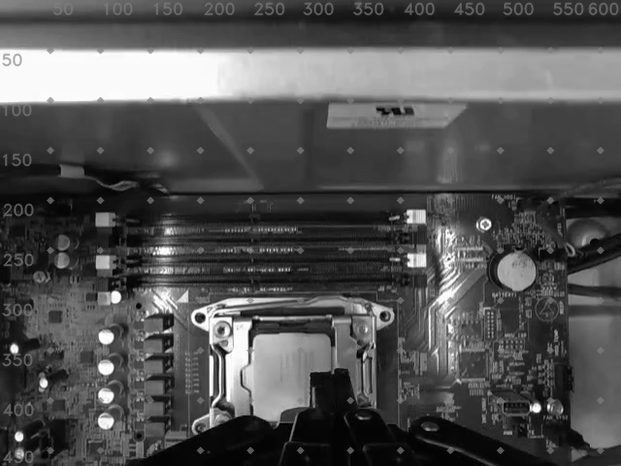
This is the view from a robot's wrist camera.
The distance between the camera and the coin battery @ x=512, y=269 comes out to 0.19 m.
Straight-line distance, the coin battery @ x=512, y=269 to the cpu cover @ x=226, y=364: 0.15 m.
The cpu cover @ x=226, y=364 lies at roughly 0.19 m from the camera.
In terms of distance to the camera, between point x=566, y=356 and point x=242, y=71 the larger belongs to point x=566, y=356.
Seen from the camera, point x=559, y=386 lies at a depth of 0.19 m.
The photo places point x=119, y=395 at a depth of 0.19 m.
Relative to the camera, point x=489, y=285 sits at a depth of 0.20 m.
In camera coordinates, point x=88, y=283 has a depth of 0.20 m.
